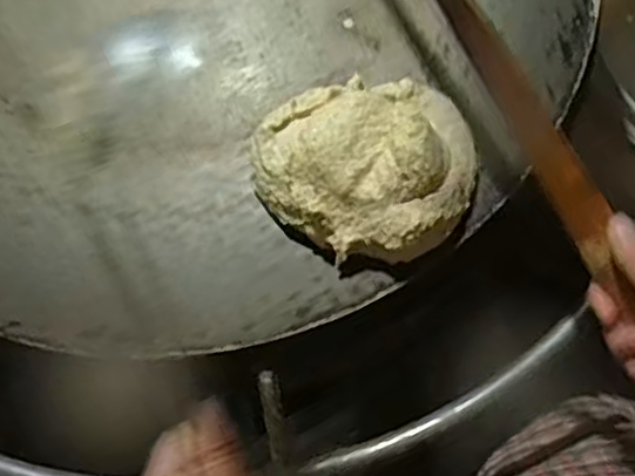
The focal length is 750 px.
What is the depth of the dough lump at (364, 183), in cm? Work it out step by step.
Opposite edges: (251, 171), (479, 171)
Actual size ≈ 15.2 cm
Apparent size = 479 − 251 = 228 px
Depth = focal length × actual size ÷ apparent size = 750 × 15.2 ÷ 228 = 50.0 cm
